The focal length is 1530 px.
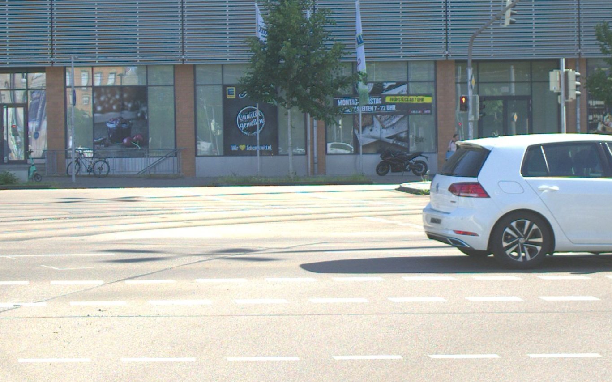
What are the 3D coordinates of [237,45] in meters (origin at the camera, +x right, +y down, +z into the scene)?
(-2.82, -5.89, 62.39)

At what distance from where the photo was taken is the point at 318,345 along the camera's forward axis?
11.1 metres

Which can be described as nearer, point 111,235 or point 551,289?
point 551,289

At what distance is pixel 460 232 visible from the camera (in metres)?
16.2

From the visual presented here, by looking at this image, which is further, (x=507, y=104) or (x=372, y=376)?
(x=507, y=104)

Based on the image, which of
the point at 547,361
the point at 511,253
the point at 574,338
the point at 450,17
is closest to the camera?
the point at 547,361

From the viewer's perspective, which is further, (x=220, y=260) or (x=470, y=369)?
(x=220, y=260)

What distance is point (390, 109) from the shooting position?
63.0 meters

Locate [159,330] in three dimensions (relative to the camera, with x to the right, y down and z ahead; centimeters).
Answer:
(-111, 106, 1165)

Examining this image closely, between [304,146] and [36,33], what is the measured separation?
11.9 m

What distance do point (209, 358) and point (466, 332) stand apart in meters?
2.35

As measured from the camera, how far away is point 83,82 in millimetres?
63175

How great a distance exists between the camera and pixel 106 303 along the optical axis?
1336 centimetres

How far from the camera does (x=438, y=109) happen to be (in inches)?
2480

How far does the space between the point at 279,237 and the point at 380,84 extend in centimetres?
4001

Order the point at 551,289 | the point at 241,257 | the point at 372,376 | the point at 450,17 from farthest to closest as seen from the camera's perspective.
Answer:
the point at 450,17
the point at 241,257
the point at 551,289
the point at 372,376

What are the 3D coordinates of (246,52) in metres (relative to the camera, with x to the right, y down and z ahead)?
(-2.41, -5.61, 62.37)

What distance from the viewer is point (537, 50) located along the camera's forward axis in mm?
62296

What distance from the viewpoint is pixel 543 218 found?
1626 centimetres

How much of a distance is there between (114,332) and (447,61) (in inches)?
2058

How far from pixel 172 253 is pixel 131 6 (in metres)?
45.3

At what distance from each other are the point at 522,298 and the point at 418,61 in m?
49.6

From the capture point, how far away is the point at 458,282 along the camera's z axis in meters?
15.1
